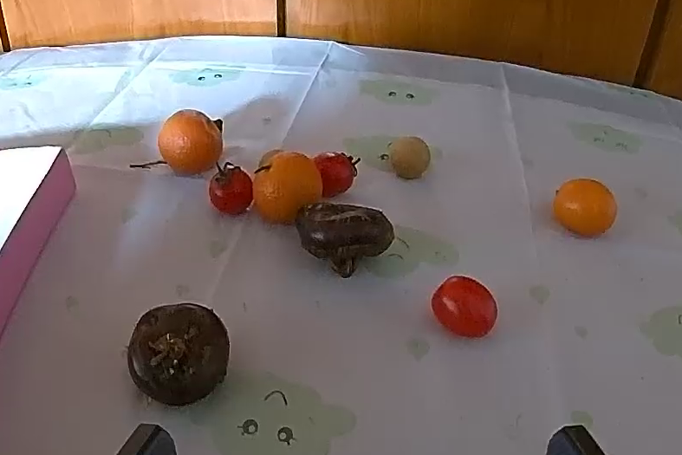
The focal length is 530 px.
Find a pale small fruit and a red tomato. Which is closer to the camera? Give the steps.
Pale small fruit: pixel (408, 156), depth: about 33.0 cm
Red tomato: pixel (463, 305), depth: about 24.0 cm
Compare the depths: 24.0 < 33.0
Closer: red tomato
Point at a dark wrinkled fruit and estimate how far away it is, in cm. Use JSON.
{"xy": [343, 232], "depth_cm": 25.4}
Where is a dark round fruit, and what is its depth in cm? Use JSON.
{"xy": [180, 352], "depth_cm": 20.0}
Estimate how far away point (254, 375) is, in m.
0.224
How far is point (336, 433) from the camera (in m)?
0.207
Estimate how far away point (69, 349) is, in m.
0.222
